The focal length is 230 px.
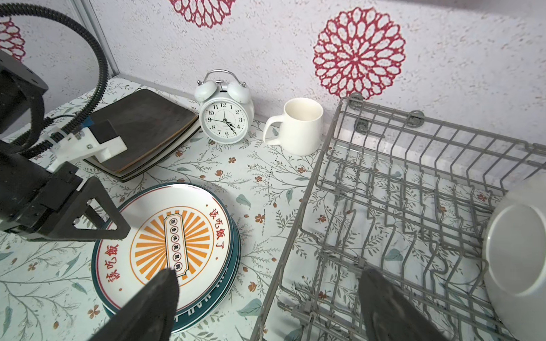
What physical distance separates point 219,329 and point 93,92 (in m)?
0.675

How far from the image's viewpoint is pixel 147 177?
443 millimetres

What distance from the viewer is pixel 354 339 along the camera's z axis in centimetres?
30.0

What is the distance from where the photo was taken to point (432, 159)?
496mm

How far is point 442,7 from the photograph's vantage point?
0.343 metres

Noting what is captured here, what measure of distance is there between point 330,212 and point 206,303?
237 mm

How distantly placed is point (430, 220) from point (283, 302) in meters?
0.281

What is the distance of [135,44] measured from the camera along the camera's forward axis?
2.071 ft

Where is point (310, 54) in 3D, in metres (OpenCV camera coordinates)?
(0.080, -0.230, 0.468)

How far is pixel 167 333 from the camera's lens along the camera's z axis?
93 millimetres

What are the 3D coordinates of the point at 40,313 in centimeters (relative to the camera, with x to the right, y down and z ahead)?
(-30.0, 17.1, 30.0)

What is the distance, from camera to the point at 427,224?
1.328ft

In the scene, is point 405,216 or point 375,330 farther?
point 405,216

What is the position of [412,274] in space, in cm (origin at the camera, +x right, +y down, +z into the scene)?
(20.7, 14.3, 35.3)

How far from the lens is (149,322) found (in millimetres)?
82

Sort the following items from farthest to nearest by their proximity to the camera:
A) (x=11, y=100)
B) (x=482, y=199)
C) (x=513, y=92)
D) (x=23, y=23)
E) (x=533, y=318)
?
(x=23, y=23) > (x=482, y=199) > (x=513, y=92) > (x=533, y=318) > (x=11, y=100)

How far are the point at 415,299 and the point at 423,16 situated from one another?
1.318ft

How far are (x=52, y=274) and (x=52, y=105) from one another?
53.2 centimetres

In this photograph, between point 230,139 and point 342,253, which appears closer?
point 342,253

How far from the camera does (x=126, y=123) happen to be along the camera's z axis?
0.483m

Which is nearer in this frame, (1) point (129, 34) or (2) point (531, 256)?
(2) point (531, 256)

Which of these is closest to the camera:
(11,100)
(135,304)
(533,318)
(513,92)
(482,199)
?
(135,304)

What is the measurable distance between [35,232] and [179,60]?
1.678 ft
